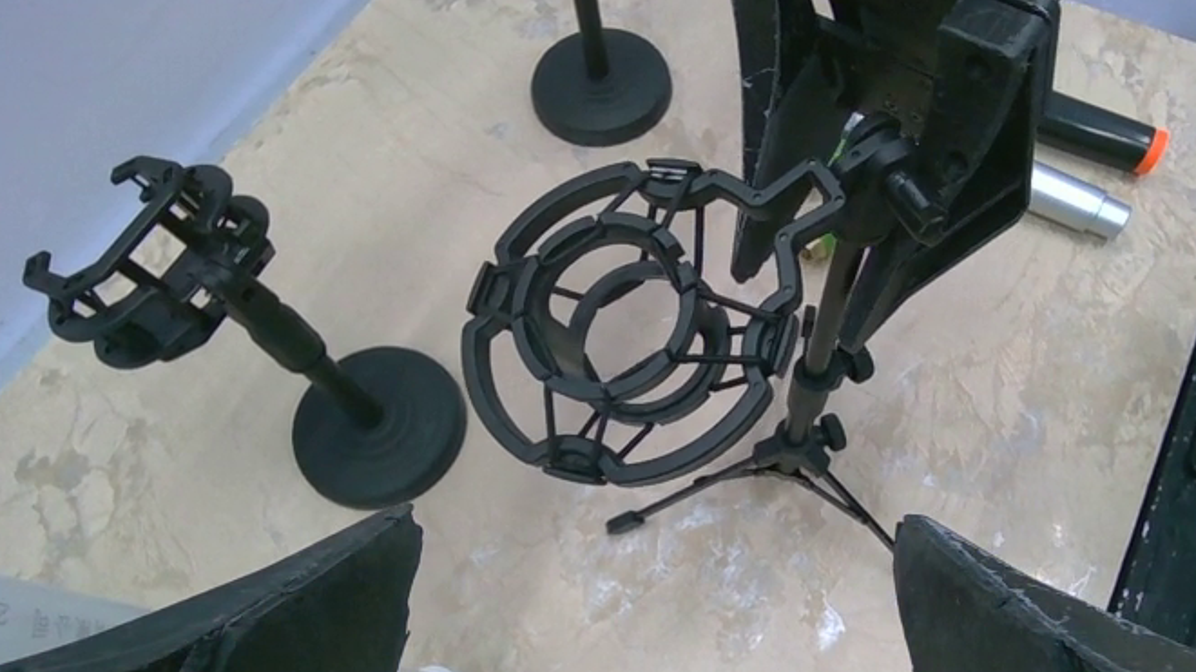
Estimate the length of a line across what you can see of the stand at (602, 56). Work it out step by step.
True span ≈ 9.4 cm
Opposite edges: (556, 45), (668, 73)
Span in the image = √((668 - 556)² + (73 - 45)²) = 115 px
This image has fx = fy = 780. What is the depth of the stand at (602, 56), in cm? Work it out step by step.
Depth = focal length · true span / span in the image = 780 · 9.4 / 115 = 63.8 cm
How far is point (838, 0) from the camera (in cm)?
24.8
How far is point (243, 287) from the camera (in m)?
0.344
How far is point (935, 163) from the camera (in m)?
0.217
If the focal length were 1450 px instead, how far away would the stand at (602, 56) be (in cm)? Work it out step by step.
Depth = focal length · true span / span in the image = 1450 · 9.4 / 115 = 118.5 cm
